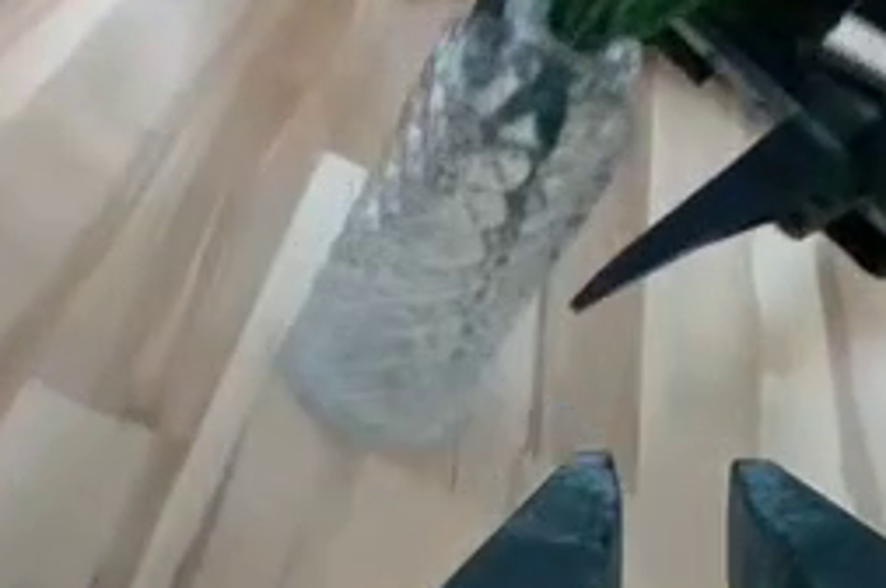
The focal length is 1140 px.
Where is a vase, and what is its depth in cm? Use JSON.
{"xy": [509, 148], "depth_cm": 26.4}
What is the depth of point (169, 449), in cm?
29.9
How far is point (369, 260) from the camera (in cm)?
30.2
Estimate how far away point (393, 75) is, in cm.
46.6
